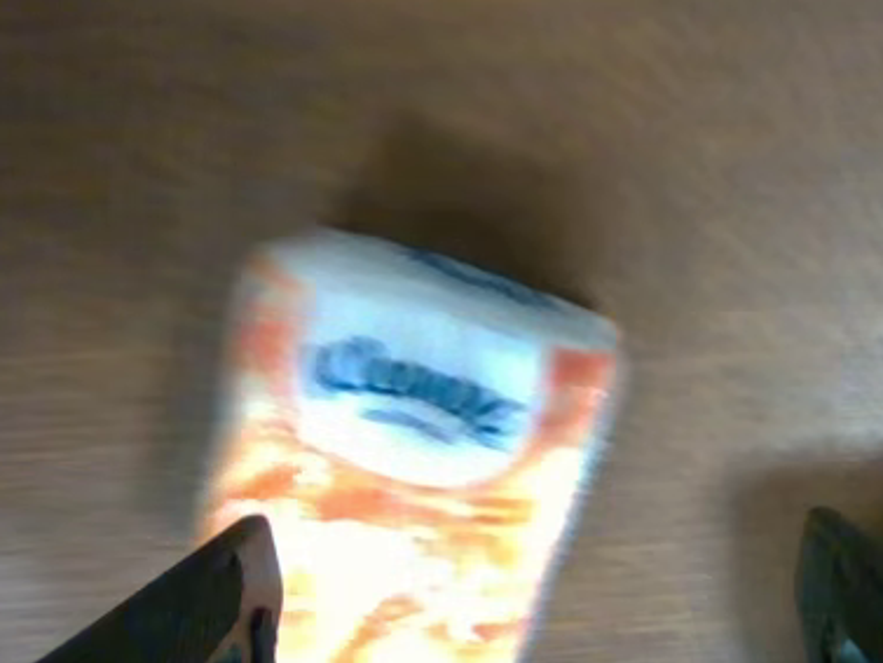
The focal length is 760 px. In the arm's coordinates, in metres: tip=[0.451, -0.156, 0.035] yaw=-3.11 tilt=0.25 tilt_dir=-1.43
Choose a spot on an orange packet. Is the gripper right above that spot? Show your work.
Orange packet: at (425, 378)
Spot straight below the gripper: (545, 425)
Gap right in the picture ≈ -0.016 m
Gap up in the picture ≈ 0.018 m
Picture right, in the arm's axes = (cos(yaw), sin(yaw)) = (cos(-3.11), sin(-3.11)) = (-1.000, -0.032)
Picture up, in the arm's axes = (-sin(yaw), cos(yaw)) = (0.032, -1.000)
Move = gap right × picture right + gap up × picture up = -0.016 × (-1.000, -0.032) + 0.018 × (0.032, -1.000) = (0.017, -0.017) m
Target = tip + move = (0.451, -0.156) + (0.017, -0.017) = (0.468, -0.173) m
Length of the move = √(0.017² + (-0.017)²) = 0.024 m
Lined up (within 0.02 m)? 0.024 ≥ 0.02, so no
